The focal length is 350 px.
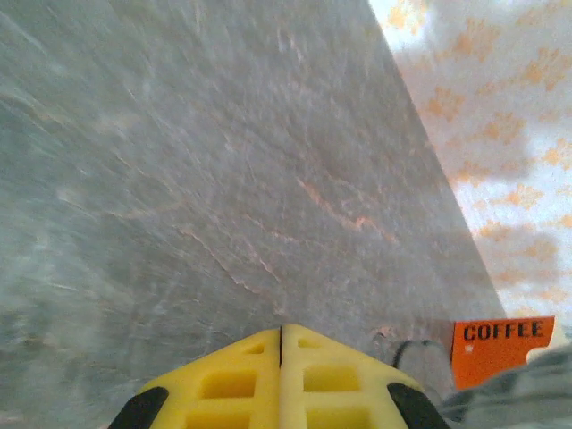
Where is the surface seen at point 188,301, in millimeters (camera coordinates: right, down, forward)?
(-51, 47, 193)

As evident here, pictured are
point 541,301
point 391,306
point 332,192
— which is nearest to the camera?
point 332,192

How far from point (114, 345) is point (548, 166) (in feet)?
2.048

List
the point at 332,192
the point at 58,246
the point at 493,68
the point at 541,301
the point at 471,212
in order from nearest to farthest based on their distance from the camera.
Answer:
the point at 58,246, the point at 332,192, the point at 493,68, the point at 471,212, the point at 541,301

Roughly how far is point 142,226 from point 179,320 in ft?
0.175

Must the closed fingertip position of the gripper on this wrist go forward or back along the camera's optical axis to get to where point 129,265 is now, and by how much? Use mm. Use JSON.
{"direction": "forward", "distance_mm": 77}

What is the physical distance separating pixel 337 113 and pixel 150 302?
0.834 ft

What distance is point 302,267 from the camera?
27.1 cm

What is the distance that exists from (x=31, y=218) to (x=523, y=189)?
26.07 inches

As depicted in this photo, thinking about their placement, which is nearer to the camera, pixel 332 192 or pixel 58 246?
pixel 58 246

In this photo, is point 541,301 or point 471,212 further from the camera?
point 541,301

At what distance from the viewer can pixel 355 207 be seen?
34.7 centimetres

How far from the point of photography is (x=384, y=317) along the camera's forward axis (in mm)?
359

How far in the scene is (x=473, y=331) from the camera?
1.624ft

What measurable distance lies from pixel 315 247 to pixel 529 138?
0.427 meters

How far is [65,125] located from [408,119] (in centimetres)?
45.4

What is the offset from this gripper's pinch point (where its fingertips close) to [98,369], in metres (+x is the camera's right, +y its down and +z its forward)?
(-0.082, 0.034, 0.061)

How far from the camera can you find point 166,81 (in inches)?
7.97

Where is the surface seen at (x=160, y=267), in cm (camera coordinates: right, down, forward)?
(-6.3, 2.7, 18.3)

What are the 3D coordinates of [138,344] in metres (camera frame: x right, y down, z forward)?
(-0.069, 0.062, 0.169)

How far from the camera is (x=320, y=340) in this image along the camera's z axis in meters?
0.084

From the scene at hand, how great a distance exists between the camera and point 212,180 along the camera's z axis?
0.712 feet

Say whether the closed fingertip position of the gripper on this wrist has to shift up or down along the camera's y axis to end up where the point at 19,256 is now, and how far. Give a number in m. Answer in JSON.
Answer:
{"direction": "up", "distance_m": 0.018}

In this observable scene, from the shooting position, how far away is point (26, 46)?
0.151m

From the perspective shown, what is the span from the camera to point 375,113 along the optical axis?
1.367 ft

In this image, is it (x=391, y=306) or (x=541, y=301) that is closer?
(x=391, y=306)

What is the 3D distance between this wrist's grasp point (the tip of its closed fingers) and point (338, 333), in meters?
0.216
